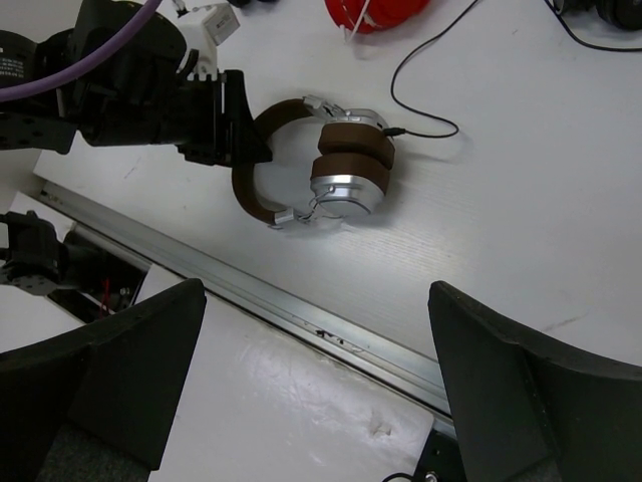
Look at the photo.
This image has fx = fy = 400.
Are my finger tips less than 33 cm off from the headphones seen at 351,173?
Yes
